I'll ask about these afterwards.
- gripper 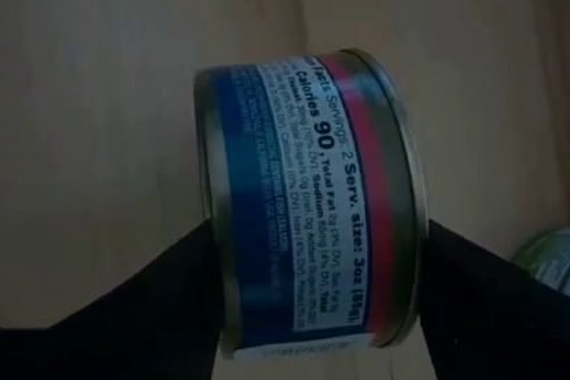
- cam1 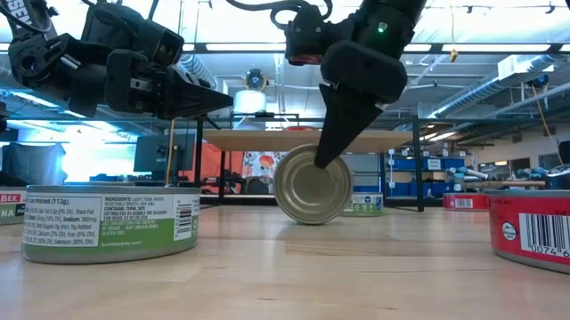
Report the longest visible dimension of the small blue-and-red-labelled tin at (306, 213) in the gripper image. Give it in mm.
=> About 65 mm.
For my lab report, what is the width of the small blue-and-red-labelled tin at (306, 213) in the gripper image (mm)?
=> I'd estimate 43 mm.
